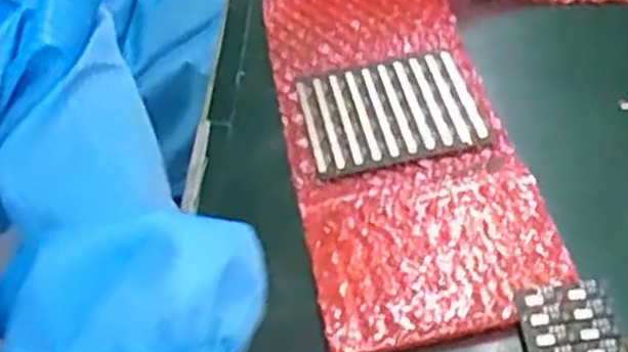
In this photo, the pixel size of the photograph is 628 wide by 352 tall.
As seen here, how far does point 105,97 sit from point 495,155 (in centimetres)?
19.9

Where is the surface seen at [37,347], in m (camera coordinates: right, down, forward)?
(-0.097, 0.061, 0.300)

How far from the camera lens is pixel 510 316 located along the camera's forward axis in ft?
1.17

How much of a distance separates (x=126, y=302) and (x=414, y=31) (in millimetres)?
285

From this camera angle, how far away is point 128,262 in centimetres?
31.0

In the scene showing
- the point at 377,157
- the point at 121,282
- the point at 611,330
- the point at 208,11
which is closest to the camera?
the point at 121,282

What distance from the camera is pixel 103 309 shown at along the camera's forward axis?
11.95 inches

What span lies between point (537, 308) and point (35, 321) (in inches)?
8.10

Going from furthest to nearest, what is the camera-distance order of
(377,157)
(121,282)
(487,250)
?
(377,157)
(487,250)
(121,282)

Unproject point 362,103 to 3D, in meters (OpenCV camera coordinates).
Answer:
(0.028, -0.042, 0.473)

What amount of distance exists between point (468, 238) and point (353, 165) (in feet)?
0.28

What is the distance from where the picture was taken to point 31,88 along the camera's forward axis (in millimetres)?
358

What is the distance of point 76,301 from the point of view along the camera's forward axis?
11.91 inches

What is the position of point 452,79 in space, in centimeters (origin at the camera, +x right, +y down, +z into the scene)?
(8.2, -5.8, 47.9)

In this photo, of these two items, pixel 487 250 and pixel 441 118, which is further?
pixel 441 118

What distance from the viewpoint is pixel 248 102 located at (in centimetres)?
48.9

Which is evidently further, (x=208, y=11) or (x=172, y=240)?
(x=208, y=11)

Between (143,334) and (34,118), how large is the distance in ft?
0.36

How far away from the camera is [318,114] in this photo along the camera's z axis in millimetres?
473

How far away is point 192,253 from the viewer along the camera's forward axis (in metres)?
0.32

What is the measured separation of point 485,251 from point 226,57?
0.23 metres

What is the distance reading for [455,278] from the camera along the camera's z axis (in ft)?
1.23

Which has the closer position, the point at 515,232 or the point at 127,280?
the point at 127,280
